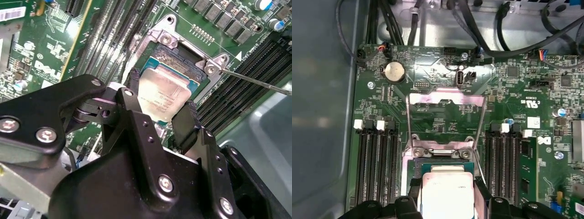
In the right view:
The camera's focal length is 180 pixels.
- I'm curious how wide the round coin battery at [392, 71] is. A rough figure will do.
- 2 centimeters
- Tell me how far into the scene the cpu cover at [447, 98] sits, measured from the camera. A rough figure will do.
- 19 centimeters
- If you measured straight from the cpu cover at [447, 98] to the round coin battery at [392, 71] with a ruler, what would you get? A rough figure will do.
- 6 centimeters
